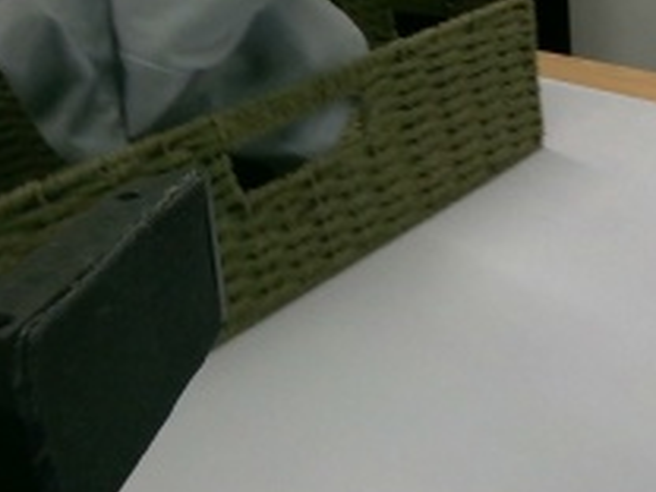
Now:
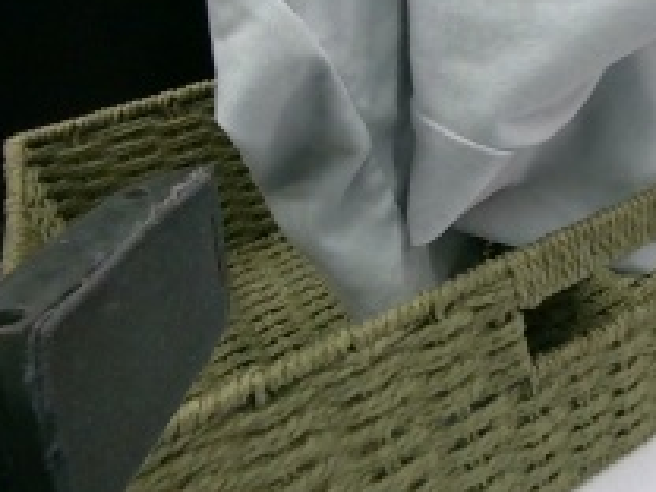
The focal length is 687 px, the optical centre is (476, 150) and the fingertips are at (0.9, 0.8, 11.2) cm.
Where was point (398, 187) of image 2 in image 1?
[119, 102]
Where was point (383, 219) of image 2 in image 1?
[112, 123]
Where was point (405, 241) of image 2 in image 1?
[127, 135]
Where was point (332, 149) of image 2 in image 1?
[69, 78]
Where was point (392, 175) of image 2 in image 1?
[115, 95]
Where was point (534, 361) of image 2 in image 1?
[245, 191]
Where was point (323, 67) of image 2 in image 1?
[54, 23]
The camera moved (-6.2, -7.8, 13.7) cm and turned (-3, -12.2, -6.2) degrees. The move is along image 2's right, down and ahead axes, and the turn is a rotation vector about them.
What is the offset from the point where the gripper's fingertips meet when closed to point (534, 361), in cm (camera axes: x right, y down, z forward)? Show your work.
In image 1: (245, 191)
Lens distortion: small
With the camera's turn undone = (245, 191) rotated by (3, 12.2, 6.2) degrees = (398, 138)
Disparity in y = 138 - 361 = -223 px
Pixels from centre = 138 - 150 = -12 px
Depth = (focal length * move down - pixels from centre * move ahead) / disparity = (687 * (-7.8) - (-12) * 13.7) / (-223) = (-5358.6 - (-164.4)) / (-223) = -5194.2 / (-223) = 23.3 cm
Right of the camera = (x - centre x) * depth / focal length = (534 - 476) * 23.3 / 687 = 2.0 cm
Down from the camera = (y - centre y) * depth / focal length = (361 - 150) * 23.3 / 687 = 7.2 cm
From the fingertips = (right, down, depth) - fingertips = (2.0, 7.2, 23.3) - (0.9, 0.8, 11.2) = (1.1, 6.4, 12.1) cm
Would closing now pinch that exact spot? no
